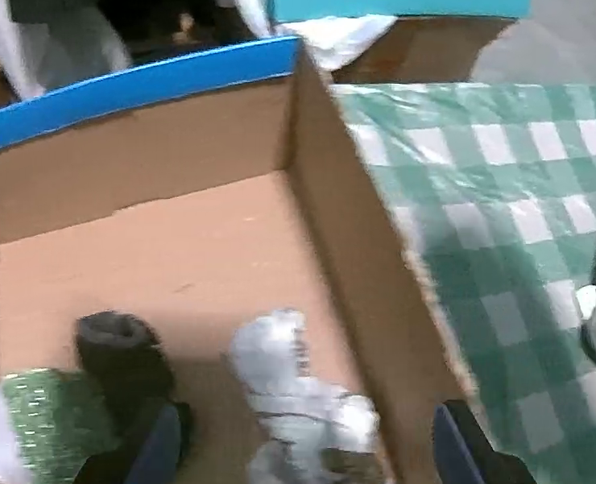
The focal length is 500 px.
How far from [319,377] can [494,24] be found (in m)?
0.559

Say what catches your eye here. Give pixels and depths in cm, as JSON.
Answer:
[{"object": "cardboard box", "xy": [346, 185], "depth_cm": 22.3}, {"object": "black roll", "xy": [129, 356], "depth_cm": 22.3}, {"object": "green sock", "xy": [40, 420], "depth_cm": 19.0}]

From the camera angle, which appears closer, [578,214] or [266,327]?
[266,327]

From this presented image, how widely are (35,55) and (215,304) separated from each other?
0.524 metres

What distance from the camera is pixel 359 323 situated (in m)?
0.252

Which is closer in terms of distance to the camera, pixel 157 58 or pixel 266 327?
pixel 266 327

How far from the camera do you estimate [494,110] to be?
0.370 meters

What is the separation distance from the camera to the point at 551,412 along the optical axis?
265 mm

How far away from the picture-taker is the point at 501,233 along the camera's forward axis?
0.326 m

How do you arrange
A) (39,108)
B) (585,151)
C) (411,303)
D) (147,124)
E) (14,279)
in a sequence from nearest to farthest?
(411,303) < (39,108) < (147,124) < (14,279) < (585,151)

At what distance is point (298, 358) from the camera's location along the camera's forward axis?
0.225 metres

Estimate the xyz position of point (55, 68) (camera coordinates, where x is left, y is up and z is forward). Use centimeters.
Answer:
(35.3, 25.8, 62.9)

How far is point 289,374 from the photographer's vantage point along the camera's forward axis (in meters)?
0.222

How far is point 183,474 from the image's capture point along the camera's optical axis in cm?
23.6

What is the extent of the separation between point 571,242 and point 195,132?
279 millimetres

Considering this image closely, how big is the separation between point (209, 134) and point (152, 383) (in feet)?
0.464

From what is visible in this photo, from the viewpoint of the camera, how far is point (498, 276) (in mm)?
308

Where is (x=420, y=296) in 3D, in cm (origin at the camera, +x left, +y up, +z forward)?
(-4.3, -1.9, 17.1)
